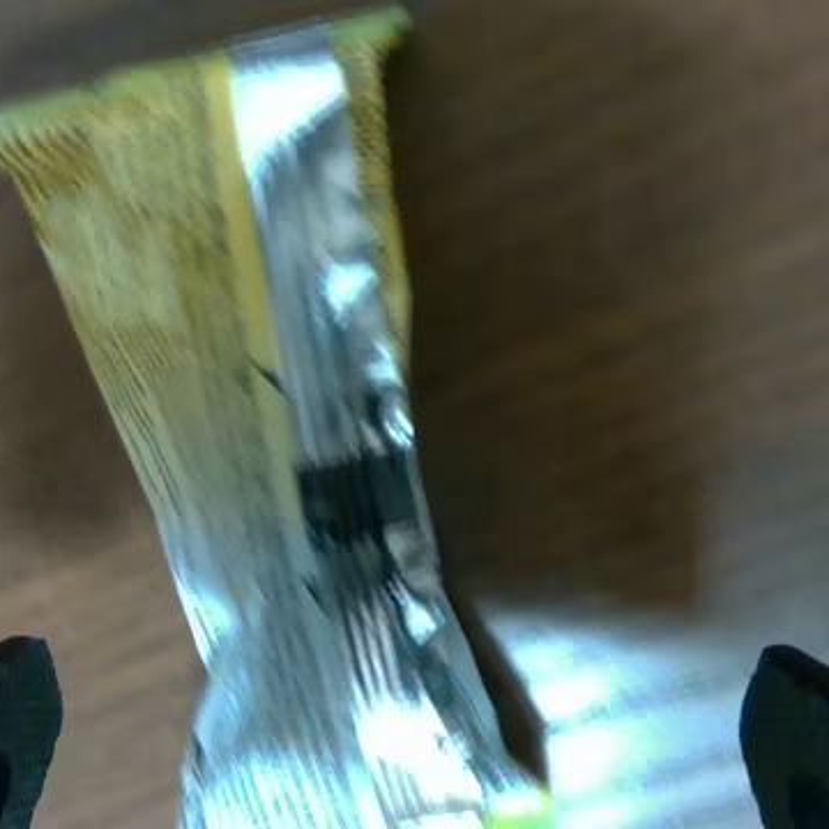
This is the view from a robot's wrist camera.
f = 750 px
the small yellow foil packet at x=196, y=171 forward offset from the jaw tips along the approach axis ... 1.7 centimeters.
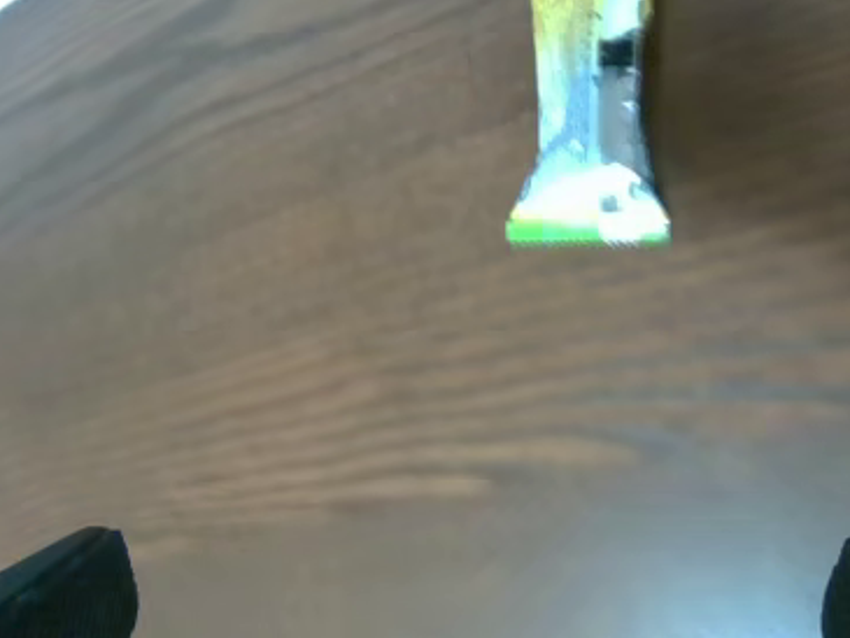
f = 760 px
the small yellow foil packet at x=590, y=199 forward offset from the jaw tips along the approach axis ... 19.3 centimeters.
